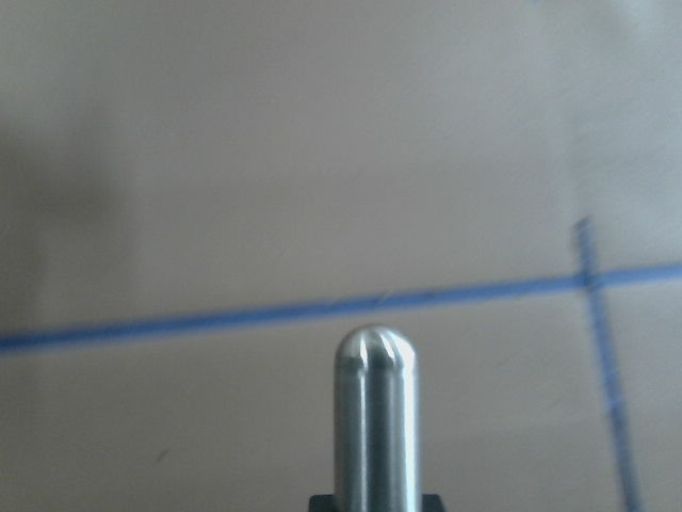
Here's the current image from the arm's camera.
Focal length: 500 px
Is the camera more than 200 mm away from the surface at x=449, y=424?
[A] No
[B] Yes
B
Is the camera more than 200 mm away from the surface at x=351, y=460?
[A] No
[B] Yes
A
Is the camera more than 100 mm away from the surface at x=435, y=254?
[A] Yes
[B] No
A
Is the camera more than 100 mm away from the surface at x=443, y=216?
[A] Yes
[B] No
A
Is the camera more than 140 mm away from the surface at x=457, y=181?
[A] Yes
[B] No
A
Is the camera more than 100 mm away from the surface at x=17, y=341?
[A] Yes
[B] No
A
